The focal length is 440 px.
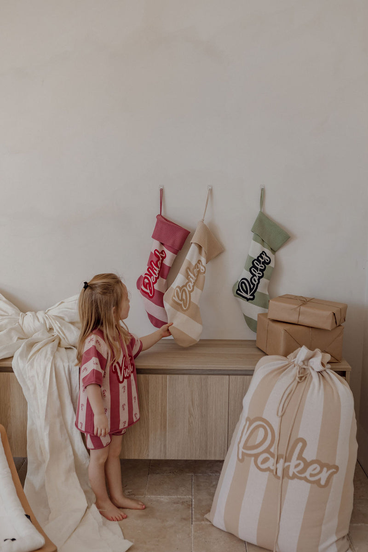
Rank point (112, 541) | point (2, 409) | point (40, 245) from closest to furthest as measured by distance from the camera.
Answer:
1. point (112, 541)
2. point (2, 409)
3. point (40, 245)

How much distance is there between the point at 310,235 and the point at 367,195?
12.5 inches

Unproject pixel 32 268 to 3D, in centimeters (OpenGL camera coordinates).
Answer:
(-74, 4, -217)

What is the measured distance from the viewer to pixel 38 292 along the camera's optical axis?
2180 mm

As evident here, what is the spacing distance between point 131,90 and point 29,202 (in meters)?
0.71

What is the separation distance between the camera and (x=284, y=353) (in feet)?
5.82

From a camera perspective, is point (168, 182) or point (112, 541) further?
point (168, 182)

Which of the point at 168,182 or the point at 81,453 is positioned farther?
the point at 168,182

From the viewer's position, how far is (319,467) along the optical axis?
147 cm

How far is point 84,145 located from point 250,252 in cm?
92

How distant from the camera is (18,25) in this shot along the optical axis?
204 centimetres

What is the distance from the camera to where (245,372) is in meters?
1.80

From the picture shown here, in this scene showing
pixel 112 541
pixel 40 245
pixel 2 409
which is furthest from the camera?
pixel 40 245

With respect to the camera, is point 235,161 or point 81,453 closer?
point 81,453

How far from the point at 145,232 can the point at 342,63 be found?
1.18 metres

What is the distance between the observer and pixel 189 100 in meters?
2.05

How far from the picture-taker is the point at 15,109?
6.82 feet

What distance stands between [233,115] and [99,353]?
1.23 metres

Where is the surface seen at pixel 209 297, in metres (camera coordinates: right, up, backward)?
(0.12, -0.11, -2.16)

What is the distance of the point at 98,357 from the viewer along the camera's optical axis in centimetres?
164

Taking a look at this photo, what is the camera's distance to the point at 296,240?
2113mm

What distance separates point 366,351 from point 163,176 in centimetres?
126

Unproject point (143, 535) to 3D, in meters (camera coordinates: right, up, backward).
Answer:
(-0.15, -0.93, -1.59)
